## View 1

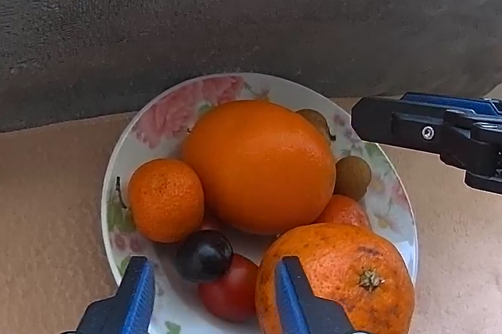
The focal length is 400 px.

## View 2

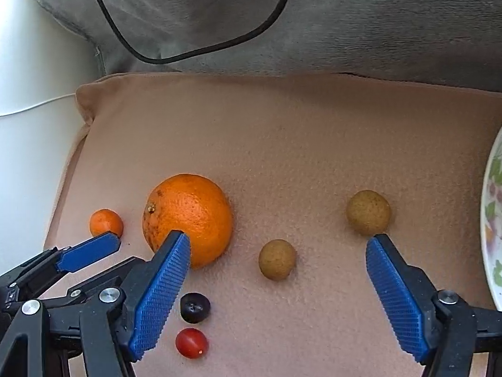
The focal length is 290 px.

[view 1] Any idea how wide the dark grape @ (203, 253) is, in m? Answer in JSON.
{"result_m": 0.025}
